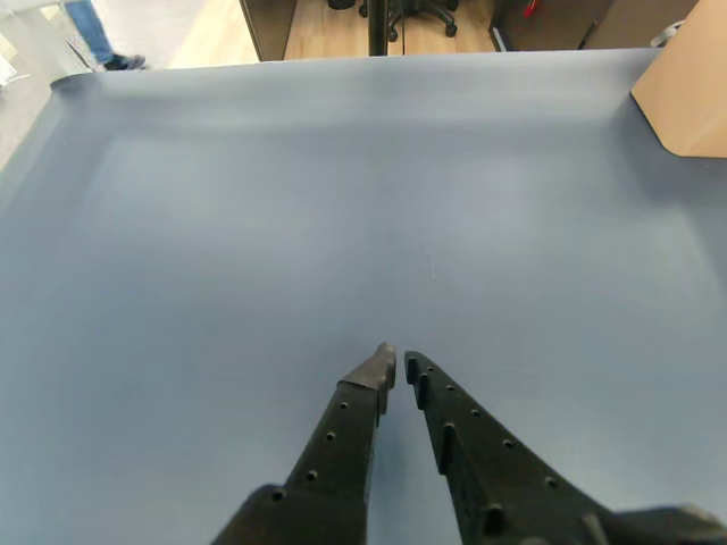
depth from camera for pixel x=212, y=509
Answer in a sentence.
Looking through the camera, pixel x=212, y=509 is about 5.8 in away.

